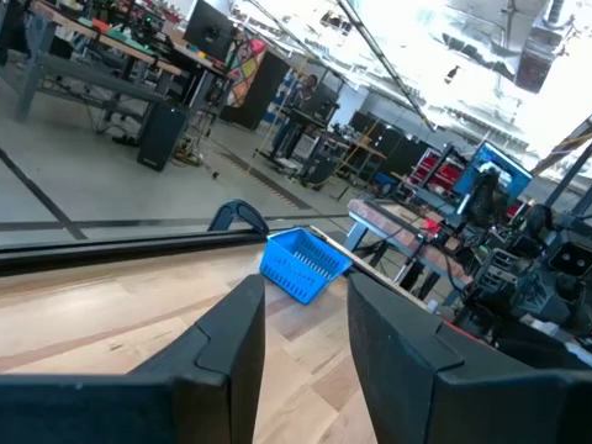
Nearer to camera: the spot at (271, 255), or the spot at (135, 33)? -> The spot at (271, 255)
Estimate how far the spot at (15, 154) lies from the spot at (143, 56) in the physical scene. -> 1.45 m
So how far is the spot at (135, 33) from the spot at (537, 143)? -> 4.34 m
Camera-to-spot at (115, 98) range? -> 3.73 m
Give an estimate of the distance between the spot at (6, 189) and the spot at (115, 98). -> 2.00 m
Can you tell how far the spot at (15, 154) is from the camera? -> 2.39 m
If I'm looking through this camera, how far away is the spot at (537, 143)? -> 4.54 m
